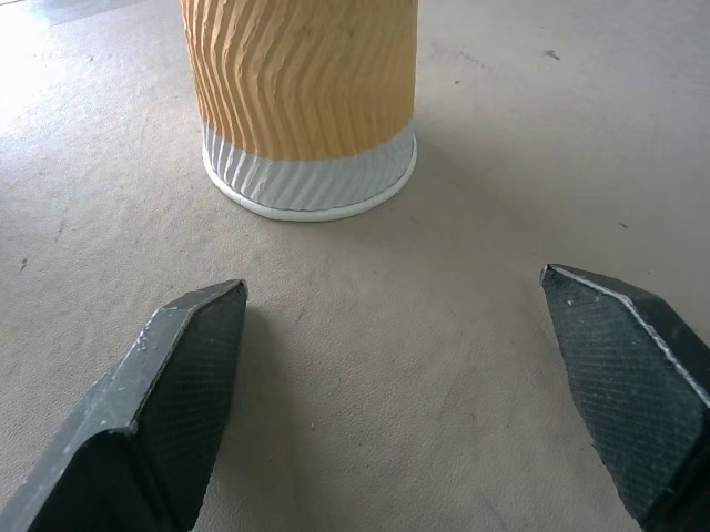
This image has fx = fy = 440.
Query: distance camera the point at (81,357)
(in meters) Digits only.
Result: 0.098
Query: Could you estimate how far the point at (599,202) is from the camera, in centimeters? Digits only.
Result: 13.5
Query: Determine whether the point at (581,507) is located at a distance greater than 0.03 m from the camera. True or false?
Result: True
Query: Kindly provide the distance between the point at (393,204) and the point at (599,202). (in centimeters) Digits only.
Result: 6.5
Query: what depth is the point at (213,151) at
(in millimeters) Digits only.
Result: 124
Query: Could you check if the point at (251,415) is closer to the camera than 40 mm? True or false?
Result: False
